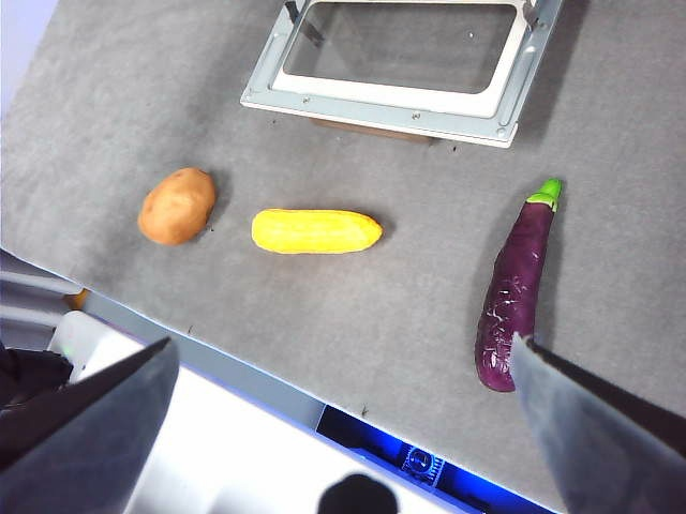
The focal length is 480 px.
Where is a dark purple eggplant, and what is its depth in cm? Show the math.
Pixel: (517, 283)
Endpoints: (490, 388), (540, 188)
Size in pixels = √((540 - 490)² + (388 - 188)²) = 206 px
True size ≈ 16.2 cm
Distance from the camera = focal length × true size / size in pixels = 480 × 16.2 / 206 = 37.7 cm
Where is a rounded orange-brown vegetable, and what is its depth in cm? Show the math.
Pixel: (177, 205)
Endpoints: (148, 238), (211, 176)
Size in pixels = √((211 - 148)² + (238 - 176)²) = 88 px
True size ≈ 9.5 cm
Distance from the camera = focal length × true size / size in pixels = 480 × 9.5 / 88 = 51.8 cm
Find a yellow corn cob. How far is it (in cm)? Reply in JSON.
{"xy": [316, 229], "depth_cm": 44.1}
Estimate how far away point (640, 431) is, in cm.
8.5
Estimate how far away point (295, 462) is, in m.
0.44
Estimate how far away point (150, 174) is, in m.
0.61
